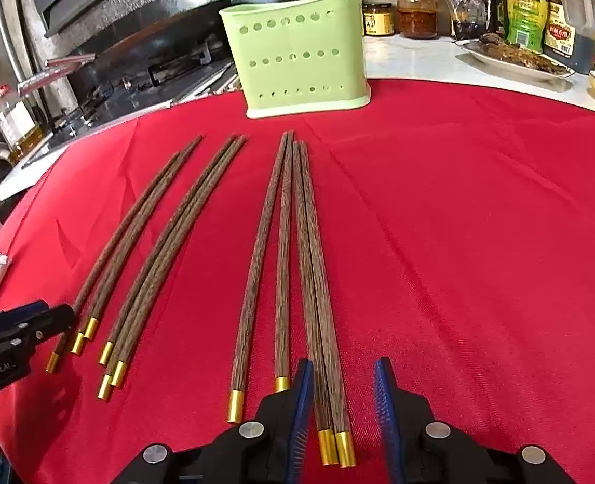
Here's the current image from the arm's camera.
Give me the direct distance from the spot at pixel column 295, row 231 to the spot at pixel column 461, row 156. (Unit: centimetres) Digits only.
14.9
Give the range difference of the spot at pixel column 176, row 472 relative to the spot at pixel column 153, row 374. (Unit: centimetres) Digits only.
-9.6
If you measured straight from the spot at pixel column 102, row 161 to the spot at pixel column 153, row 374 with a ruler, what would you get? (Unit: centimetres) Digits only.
38.6
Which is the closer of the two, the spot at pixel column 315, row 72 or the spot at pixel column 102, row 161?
spot at pixel column 315, row 72
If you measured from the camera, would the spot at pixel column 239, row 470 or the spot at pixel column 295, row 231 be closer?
spot at pixel column 239, row 470
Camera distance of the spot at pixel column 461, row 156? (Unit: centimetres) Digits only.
23.0
